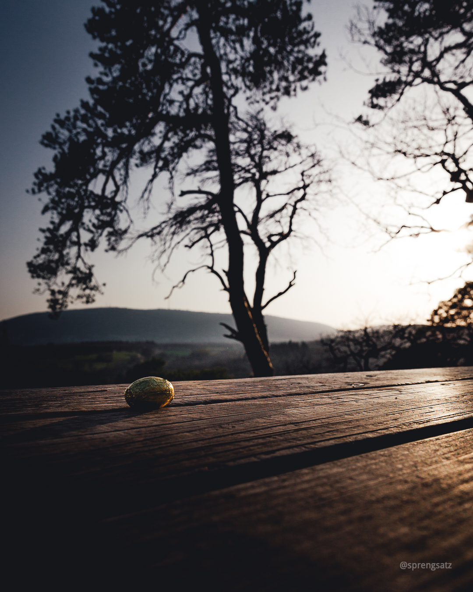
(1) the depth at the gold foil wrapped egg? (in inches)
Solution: The depth is 11.1 inches.
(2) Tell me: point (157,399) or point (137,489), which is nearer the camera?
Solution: The nearer one is point (137,489).
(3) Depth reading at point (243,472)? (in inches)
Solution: Point (243,472) sits about 9.3 inches away.
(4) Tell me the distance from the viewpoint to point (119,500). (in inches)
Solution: It's roughly 8.9 inches from the lens.
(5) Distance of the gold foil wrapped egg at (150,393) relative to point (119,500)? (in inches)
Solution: Close to 3.0 inches.
